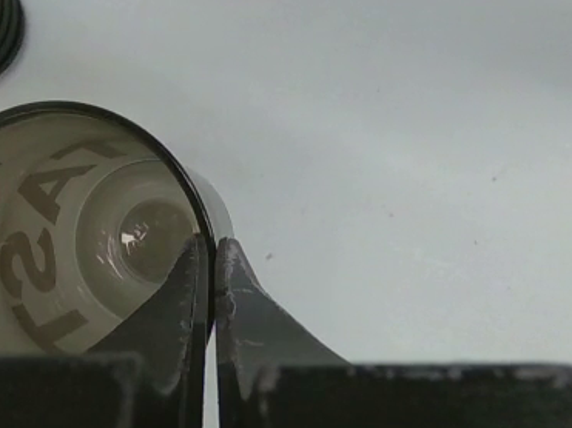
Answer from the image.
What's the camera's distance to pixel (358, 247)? approximately 38.1 cm
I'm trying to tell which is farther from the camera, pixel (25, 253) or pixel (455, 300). pixel (455, 300)
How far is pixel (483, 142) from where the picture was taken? approximately 37.7 cm
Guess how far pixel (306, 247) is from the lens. approximately 38.5 cm
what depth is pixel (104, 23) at approximately 40.5 cm
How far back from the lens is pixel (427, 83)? approximately 38.2 cm
